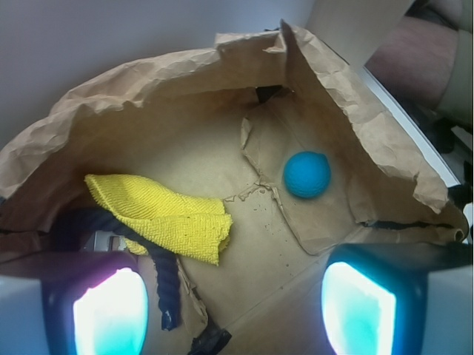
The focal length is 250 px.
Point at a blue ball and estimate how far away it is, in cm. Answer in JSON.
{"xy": [306, 174], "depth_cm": 20.8}
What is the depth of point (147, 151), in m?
0.235
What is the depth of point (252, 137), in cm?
23.5
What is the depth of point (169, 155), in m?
0.243
